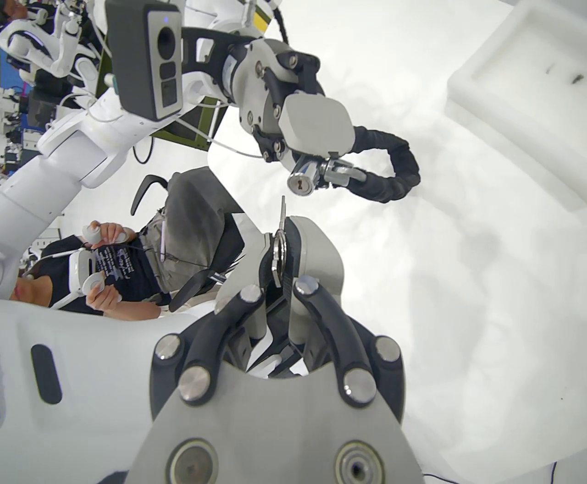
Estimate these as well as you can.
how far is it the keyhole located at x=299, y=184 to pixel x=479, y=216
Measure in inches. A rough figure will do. around 13 inches
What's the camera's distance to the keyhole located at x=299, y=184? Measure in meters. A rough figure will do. around 0.15 meters
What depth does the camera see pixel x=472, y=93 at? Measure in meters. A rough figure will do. around 0.29 meters
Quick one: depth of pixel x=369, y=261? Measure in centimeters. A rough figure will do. around 43 centimeters
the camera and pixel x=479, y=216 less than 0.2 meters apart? no
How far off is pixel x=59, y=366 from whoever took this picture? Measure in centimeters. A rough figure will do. around 22 centimeters
